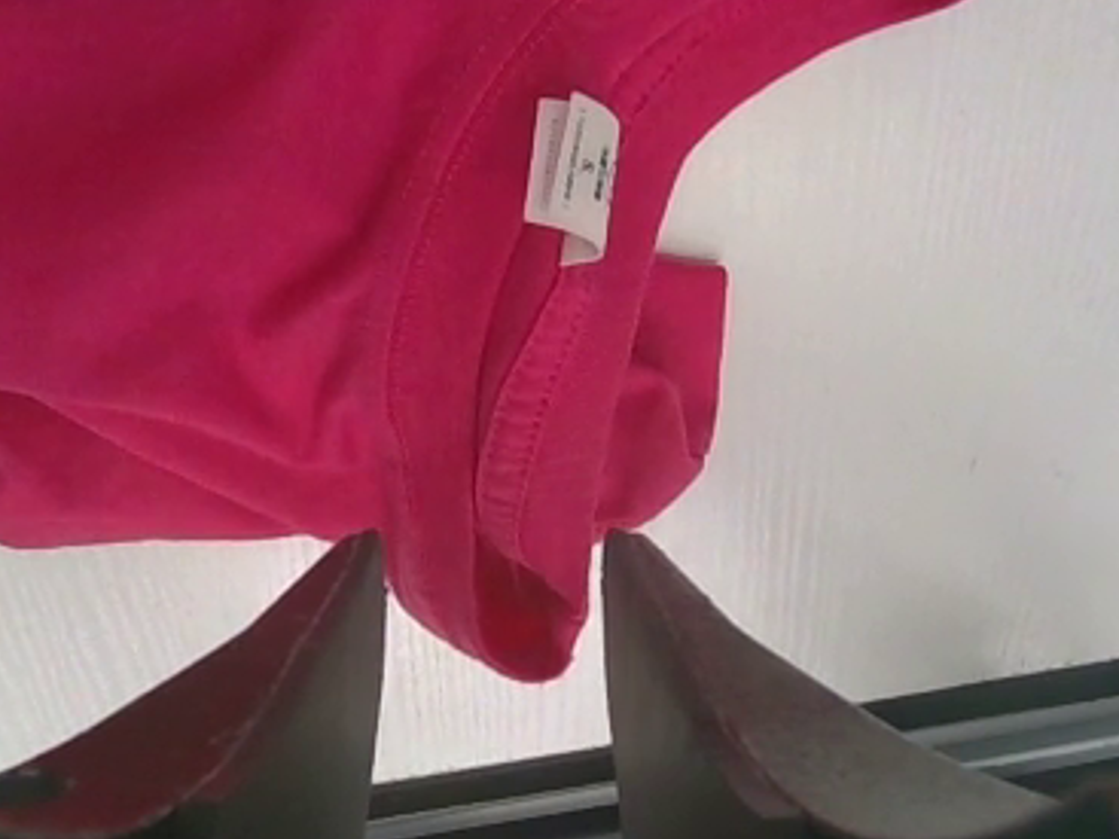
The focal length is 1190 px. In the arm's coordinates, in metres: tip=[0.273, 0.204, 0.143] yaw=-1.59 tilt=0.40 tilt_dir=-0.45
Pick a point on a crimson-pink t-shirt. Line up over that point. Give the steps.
Crimson-pink t-shirt: at (65, 47)
Going straight down, the gripper lands at: (405, 247)
Offset right in the image ≈ -0.059 m
Offset up in the image ≈ 0.042 m
Image right, in the arm's axes = (cos(yaw), sin(yaw)) = (cos(-1.59), sin(-1.59)) = (-0.019, -1.000)
Image up, in the arm's axes = (-sin(yaw), cos(yaw)) = (1.000, -0.019)
Move = offset right × image right + offset up × image up = -0.059 × (-0.019, -1.000) + 0.042 × (1.000, -0.019) = (0.043, 0.058) m
New position = tip + move = (0.273, 0.204) + (0.043, 0.058) = (0.316, 0.262) m
Length of the move = √(0.043² + 0.058²) = 0.072 m
Already lined up (within 0.02 m)? 0.072 ≥ 0.02, so no
